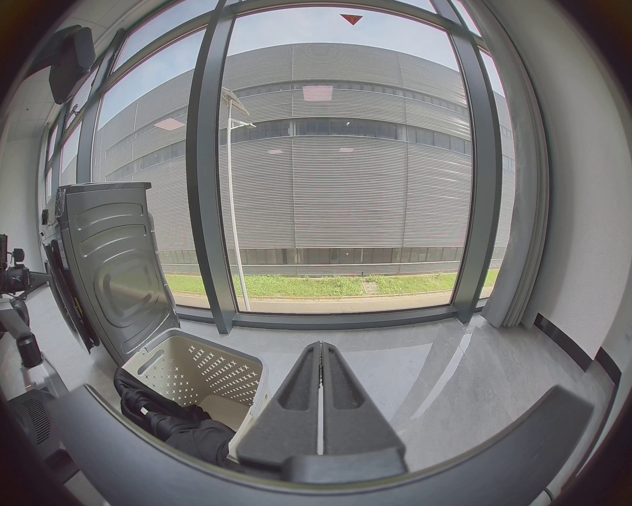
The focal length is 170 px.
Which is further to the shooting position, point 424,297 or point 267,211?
point 424,297

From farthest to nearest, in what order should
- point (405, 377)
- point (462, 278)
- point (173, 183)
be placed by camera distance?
point (462, 278), point (173, 183), point (405, 377)

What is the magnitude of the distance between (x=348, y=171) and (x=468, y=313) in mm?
1104

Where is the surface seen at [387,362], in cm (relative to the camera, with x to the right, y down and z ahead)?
(33.0, 50.7, 67.7)

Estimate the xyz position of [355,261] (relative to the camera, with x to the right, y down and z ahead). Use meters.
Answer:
(0.203, 0.045, 0.891)

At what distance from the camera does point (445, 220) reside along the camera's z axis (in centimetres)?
81.8

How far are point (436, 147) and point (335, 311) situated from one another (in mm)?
1088

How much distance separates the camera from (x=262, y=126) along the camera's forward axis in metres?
0.67

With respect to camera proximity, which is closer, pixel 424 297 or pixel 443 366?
pixel 443 366

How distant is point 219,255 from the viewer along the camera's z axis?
2.646ft

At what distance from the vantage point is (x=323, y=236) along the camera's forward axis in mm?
849

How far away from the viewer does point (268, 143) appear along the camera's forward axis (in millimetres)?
704

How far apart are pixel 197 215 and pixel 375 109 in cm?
96.1

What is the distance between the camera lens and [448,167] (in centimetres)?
72.6

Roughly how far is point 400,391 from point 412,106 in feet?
4.31

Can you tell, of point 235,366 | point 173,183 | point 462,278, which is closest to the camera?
point 235,366

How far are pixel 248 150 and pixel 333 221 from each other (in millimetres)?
542

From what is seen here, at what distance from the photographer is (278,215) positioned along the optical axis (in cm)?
81.5

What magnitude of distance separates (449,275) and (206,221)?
1405 mm

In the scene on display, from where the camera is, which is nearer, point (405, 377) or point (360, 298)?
point (405, 377)

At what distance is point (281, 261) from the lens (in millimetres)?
893

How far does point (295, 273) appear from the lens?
3.002 feet

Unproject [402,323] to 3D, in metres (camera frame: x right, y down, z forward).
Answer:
(0.515, 0.424, 0.912)
